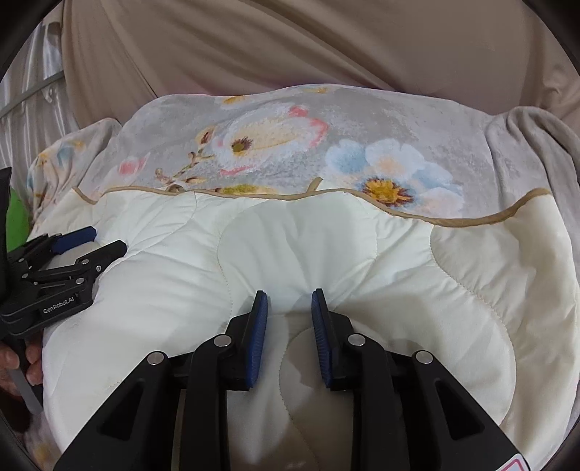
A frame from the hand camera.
(1) Give me the range from the camera to the floral blanket @ x=380, y=126.
a) 61.6 centimeters b) 26.6 centimeters c) 93.7 centimeters d) 40.5 centimeters
Solution: b
(2) Could you estimate how far point x=216, y=316 is from the camera?
a) 26.0 centimeters b) 11.9 centimeters c) 5.4 centimeters
Solution: b
(3) From this vantage point, how far off is point x=123, y=158?
a) 37.2 centimeters b) 64.3 centimeters
Solution: a
(4) Which is the more distant of point x=260, y=288 and point x=243, y=346?
a) point x=260, y=288 b) point x=243, y=346
Solution: a
(5) Compute the depth of point x=384, y=362 in camera coordinates.
a) 3.9 centimeters b) 1.4 centimeters c) 6.6 centimeters d) 2.3 centimeters
Solution: c
(6) i need the depth for point x=305, y=200
a) 26.4 centimeters b) 9.9 centimeters c) 16.2 centimeters
Solution: c
(7) Compute the depth of point x=439, y=216 in camera coordinates.
a) 38.8 centimeters b) 18.4 centimeters c) 82.1 centimeters
Solution: b
